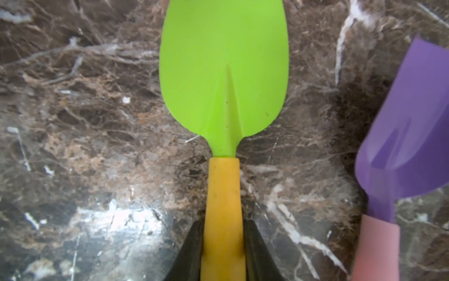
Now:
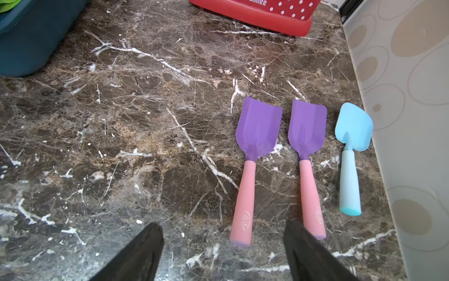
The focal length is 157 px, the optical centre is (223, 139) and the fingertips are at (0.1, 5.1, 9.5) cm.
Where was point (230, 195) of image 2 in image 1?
[325, 279]
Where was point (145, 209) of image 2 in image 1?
out of view
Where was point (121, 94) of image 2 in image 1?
[40, 48]
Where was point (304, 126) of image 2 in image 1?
out of view
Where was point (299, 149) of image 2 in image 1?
out of view
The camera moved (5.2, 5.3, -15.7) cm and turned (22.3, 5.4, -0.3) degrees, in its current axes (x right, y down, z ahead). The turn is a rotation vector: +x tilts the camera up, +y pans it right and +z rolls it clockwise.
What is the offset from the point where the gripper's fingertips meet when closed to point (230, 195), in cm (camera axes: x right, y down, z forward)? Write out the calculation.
Match in image 1: (325, 279)
Lens distortion: small
With the camera's turn undone = (325, 279) rotated by (-22.3, -5.4, 0.3) degrees = (361, 437)
Disparity in y = 437 - 195 = 242 px
Pixels from centre = 437 - 139 = 298 px
Depth = (focal length * move down - pixels from centre * move ahead) / disparity = (157 * 5.3 - 298 * (-15.7)) / 242 = (832.1 - (-4678.6)) / 242 = 5510.7 / 242 = 22.8 cm
Right of the camera ~ 1.0 cm
Down from the camera ~ 7.5 cm
Offset = (right, down, depth) - fingertips = (1.0, 7.5, 22.8) - (0.1, 5.1, 9.5) = (0.9, 2.4, 13.3) cm
Is that point where the fingertips would close? no
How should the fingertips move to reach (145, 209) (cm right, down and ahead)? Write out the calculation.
Match in image 1: out of view, so can't triangulate
Estimated depth ~ 20.3 cm
Right of the camera ~ -10.1 cm
Down from the camera ~ 8.5 cm
Offset = (right, down, depth) - fingertips = (-10.1, 8.5, 20.3) - (0.1, 5.1, 9.5) = (-10.2, 3.4, 10.8) cm
Is that point where the fingertips would close? no
